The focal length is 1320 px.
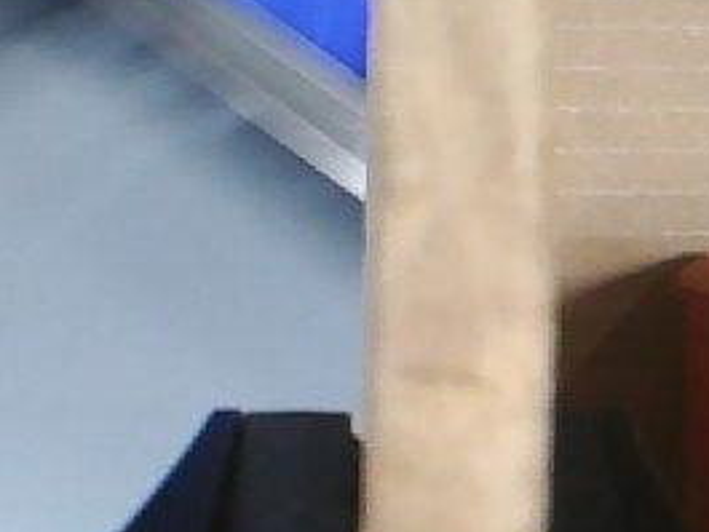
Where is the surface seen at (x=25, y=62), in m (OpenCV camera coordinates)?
(-0.345, -0.213, 1.384)

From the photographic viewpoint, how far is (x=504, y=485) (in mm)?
82

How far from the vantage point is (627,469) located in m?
0.10

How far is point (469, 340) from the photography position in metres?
0.08

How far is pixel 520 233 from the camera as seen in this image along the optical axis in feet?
0.27

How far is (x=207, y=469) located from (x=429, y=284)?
0.03 meters

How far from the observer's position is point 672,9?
24.6cm

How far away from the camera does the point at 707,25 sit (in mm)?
243

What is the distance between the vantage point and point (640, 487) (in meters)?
0.10

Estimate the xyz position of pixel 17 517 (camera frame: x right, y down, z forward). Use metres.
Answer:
(-0.271, 0.200, 1.109)

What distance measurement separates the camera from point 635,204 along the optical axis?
243 mm

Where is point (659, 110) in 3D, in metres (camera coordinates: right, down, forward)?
(0.057, -0.029, 0.246)

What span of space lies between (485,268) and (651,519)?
0.075 ft

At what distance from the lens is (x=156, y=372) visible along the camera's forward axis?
3.571 feet
